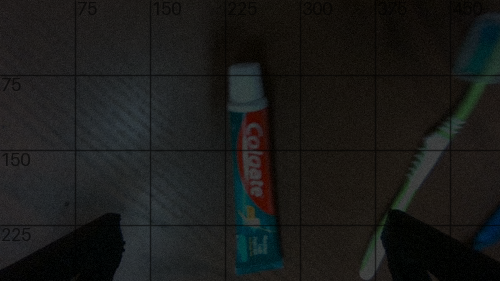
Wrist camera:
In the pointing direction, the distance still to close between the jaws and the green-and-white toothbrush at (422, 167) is 8.0 cm.
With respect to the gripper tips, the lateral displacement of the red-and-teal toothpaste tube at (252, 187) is 0.4 cm to the right.
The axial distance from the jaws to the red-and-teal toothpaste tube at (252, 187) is 5.7 cm.
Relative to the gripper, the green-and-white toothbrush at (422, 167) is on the right.
